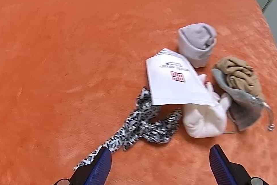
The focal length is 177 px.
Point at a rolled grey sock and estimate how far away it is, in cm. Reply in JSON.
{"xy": [197, 43], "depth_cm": 23.2}
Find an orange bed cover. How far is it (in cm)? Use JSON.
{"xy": [44, 58], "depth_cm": 19.7}
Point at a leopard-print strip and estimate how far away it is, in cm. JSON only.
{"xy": [141, 126], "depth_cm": 18.4}
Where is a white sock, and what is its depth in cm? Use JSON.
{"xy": [205, 121], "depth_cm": 18.9}
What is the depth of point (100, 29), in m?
0.247
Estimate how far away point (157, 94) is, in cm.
17.6
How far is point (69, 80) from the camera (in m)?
0.196
